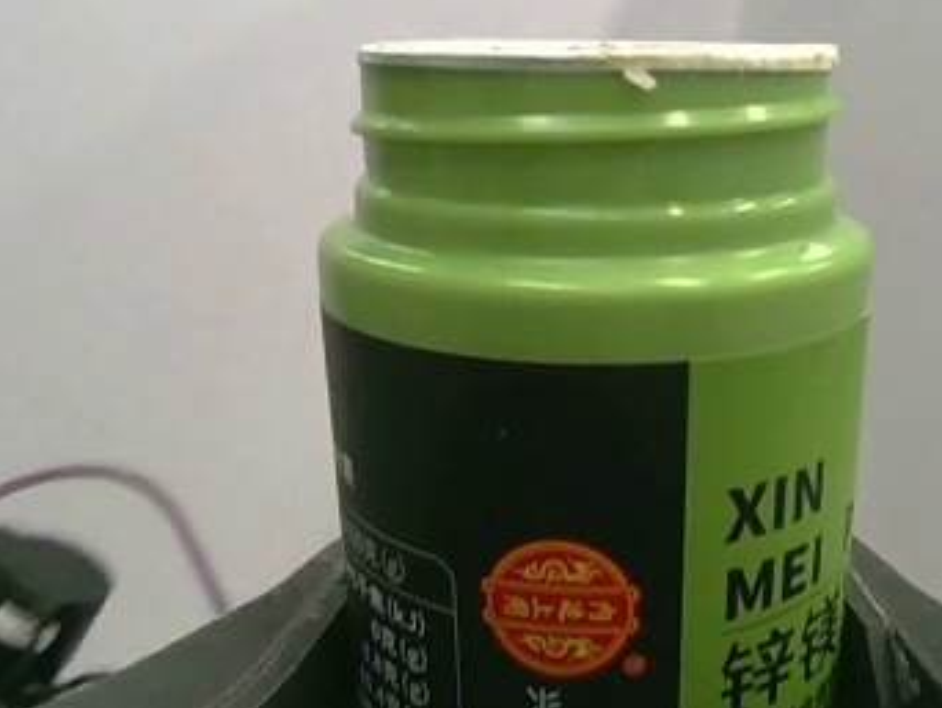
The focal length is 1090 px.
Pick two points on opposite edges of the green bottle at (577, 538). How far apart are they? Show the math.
True span ≈ 4.5 cm
Edge pixels: (345, 538), (849, 538)
Span in the image = 849 − 345 = 504 px
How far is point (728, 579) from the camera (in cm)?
8.7
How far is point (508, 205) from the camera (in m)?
0.08
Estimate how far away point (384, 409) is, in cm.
8.7
